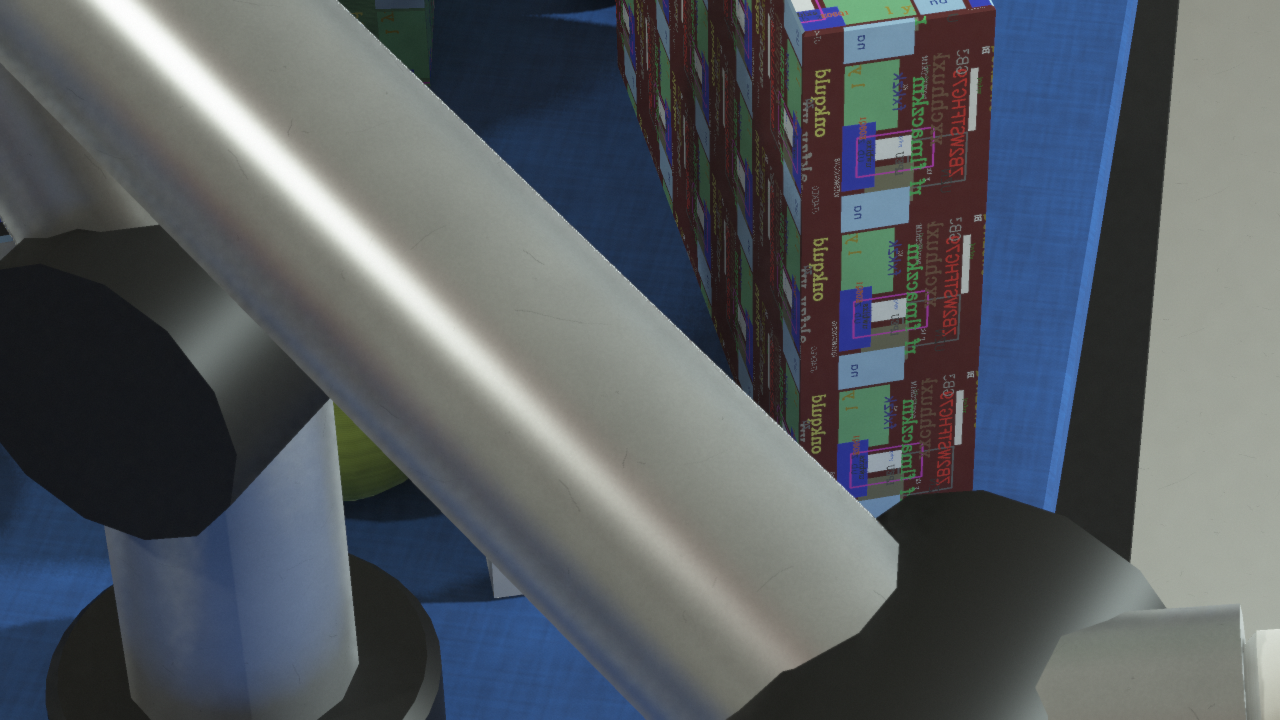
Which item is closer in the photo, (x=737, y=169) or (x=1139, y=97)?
(x=737, y=169)

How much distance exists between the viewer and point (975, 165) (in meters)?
1.058

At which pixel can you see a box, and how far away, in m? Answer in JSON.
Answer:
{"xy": [832, 214], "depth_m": 1.058}

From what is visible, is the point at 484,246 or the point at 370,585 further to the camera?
the point at 370,585

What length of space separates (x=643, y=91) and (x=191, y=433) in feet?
1.333

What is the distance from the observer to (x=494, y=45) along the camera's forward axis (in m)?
1.364

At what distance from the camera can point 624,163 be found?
1305 mm

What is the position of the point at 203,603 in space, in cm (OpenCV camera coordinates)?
(-12.0, 6.7, 100.0)

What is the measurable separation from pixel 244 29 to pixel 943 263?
0.310 meters

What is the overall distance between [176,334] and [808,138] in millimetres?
216

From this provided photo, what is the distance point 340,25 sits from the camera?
84.4cm

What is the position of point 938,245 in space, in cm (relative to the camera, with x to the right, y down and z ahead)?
(8.8, -3.4, 107.4)

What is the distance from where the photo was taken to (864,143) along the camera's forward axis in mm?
1044

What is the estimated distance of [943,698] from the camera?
74.7cm

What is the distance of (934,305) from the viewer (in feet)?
3.571

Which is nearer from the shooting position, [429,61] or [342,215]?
[342,215]

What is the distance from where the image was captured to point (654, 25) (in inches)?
49.50

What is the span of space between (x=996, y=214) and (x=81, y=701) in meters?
0.396
